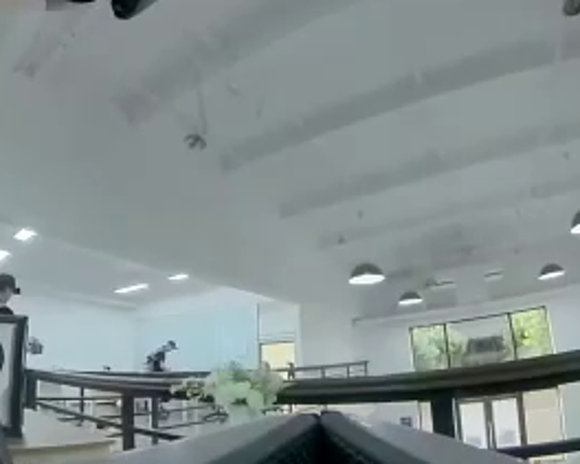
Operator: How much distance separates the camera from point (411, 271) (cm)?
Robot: Close to 614.5 cm.
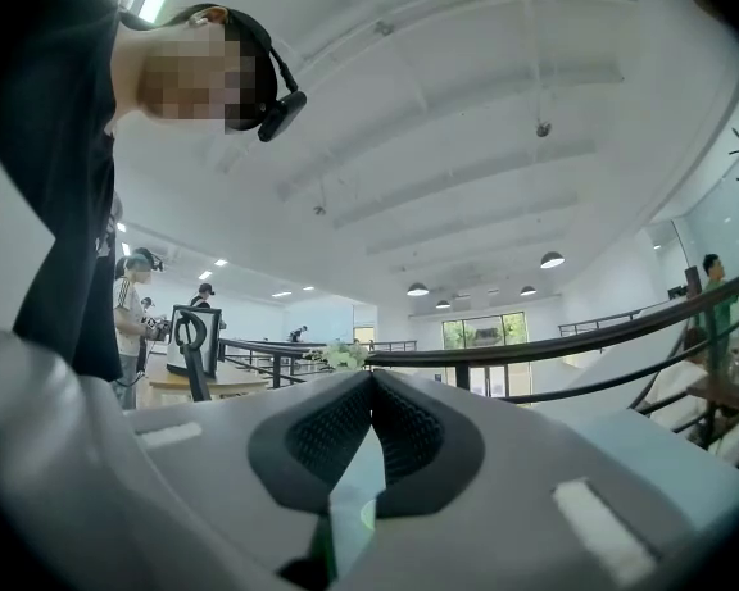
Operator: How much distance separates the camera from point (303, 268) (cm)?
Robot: Close to 407.1 cm.
